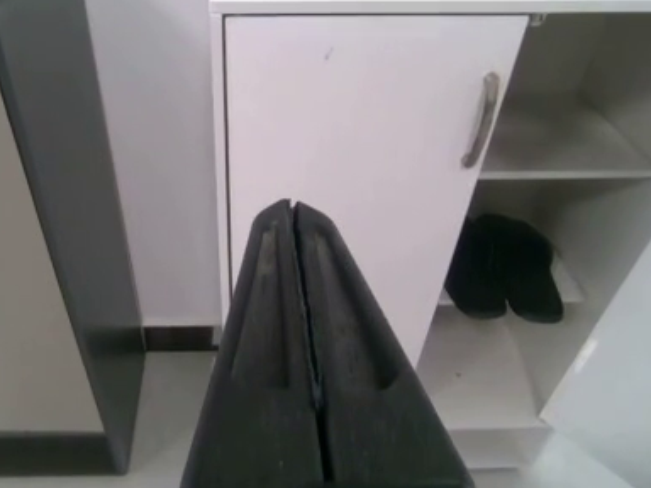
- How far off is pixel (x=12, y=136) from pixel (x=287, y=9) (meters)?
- Around 0.259 m.
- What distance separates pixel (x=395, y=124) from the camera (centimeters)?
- Around 50.6 cm.
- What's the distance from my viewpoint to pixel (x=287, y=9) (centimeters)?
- Around 42.2 cm.
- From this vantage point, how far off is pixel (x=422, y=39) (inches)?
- Around 18.0 in.
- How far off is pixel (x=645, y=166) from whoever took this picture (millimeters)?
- Around 671 mm.
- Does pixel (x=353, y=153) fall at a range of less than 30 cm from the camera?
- No.
